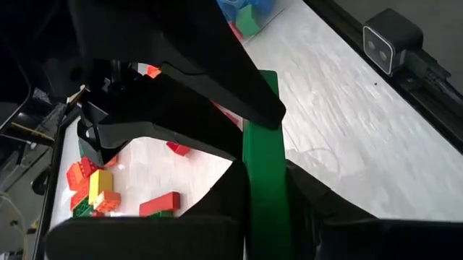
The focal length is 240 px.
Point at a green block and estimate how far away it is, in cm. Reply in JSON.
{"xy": [270, 244], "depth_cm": 7.4}
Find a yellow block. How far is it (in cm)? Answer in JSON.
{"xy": [102, 176], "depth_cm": 44.9}
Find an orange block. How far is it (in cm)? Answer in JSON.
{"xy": [106, 202], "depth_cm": 40.6}
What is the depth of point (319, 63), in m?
0.298
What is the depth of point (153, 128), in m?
0.119
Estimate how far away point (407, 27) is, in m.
0.198
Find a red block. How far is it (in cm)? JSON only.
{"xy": [166, 203], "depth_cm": 33.7}
